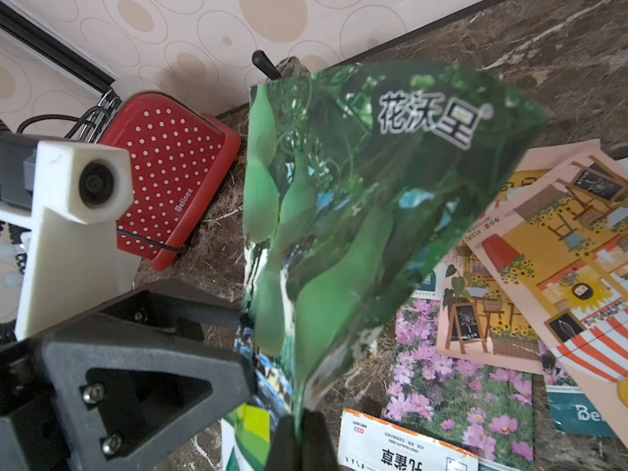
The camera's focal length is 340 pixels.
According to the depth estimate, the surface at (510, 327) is 25.9 centimeters from the camera.
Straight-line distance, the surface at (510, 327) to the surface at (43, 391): 28.9 centimeters.
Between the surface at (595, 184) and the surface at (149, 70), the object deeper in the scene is the surface at (149, 70).
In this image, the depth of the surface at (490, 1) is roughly 39.3 centimeters.
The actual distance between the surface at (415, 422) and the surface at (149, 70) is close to 74.0 centimeters.
